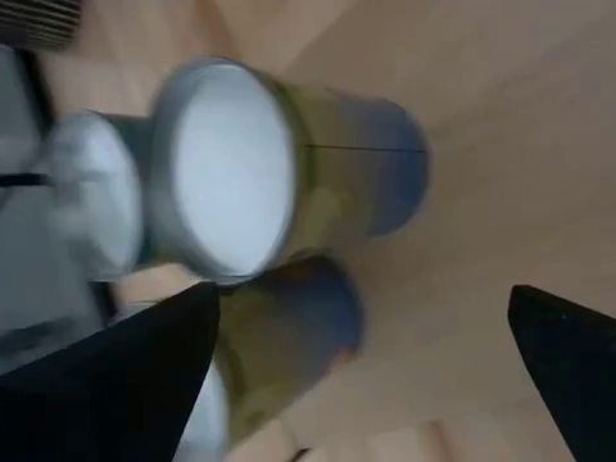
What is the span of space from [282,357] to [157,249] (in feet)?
0.22

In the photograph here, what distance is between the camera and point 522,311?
0.10 m

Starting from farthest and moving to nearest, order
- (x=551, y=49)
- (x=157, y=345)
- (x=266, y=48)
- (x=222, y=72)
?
1. (x=266, y=48)
2. (x=551, y=49)
3. (x=222, y=72)
4. (x=157, y=345)

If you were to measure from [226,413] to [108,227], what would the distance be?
0.08 metres

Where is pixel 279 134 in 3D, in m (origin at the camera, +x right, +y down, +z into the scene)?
(-0.008, -0.026, 0.114)

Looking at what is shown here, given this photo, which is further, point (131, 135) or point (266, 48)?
point (266, 48)

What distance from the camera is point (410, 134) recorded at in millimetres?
178

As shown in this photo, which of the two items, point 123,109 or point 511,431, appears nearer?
point 511,431

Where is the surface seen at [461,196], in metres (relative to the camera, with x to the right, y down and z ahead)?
(0.066, -0.015, 0.175)

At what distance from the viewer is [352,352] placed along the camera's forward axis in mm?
214

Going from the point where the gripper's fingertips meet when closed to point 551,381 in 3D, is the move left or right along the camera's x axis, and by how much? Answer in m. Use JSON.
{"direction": "right", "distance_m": 0.036}

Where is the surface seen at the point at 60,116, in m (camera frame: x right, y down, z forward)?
(-0.256, -0.120, 0.449)

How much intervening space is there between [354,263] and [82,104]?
353mm

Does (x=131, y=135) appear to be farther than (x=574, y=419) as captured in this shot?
Yes

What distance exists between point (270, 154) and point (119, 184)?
0.07 meters

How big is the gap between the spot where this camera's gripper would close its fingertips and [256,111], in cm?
6.3

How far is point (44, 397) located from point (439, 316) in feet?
0.54

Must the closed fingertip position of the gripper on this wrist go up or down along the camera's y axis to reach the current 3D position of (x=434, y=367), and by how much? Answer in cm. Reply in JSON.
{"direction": "down", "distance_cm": 4.5}

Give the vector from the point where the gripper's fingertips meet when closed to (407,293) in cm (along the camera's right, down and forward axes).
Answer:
(3.0, 1.0, 8.7)

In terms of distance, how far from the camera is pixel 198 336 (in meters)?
0.09

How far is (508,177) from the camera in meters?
0.16

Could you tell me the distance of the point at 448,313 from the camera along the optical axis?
0.18 meters

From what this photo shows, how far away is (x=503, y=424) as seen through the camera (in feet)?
0.67

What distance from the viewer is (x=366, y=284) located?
0.21 meters

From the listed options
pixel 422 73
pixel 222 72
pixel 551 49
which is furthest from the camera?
pixel 422 73

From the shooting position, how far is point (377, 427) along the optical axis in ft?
0.70

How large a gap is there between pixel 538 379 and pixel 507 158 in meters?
0.10
